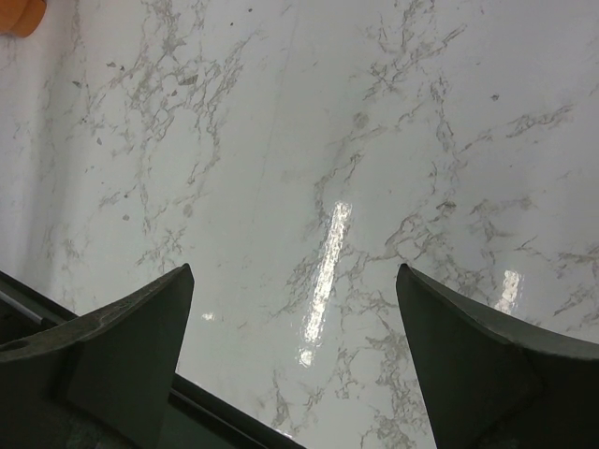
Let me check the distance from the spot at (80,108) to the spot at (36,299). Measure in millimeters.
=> 267
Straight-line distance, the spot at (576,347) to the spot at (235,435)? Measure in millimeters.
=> 349
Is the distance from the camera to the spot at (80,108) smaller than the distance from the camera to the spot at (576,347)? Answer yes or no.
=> No.
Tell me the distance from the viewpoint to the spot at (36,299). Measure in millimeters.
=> 496
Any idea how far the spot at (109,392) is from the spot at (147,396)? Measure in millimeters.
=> 23
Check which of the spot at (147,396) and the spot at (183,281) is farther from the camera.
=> spot at (183,281)
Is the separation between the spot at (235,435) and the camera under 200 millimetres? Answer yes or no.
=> No.
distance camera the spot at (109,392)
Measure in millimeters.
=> 85
